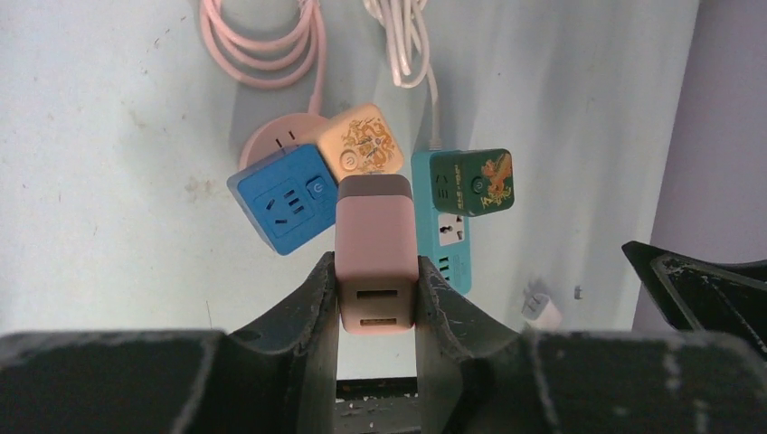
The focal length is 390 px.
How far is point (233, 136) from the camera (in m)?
0.321
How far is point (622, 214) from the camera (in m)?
0.621
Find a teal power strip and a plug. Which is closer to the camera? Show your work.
Teal power strip: at (440, 228), depth ≈ 40.7 cm
Plug: at (283, 189), depth ≈ 25.9 cm
Depths: 25.9 < 40.7
Answer: plug
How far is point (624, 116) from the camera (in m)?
0.596
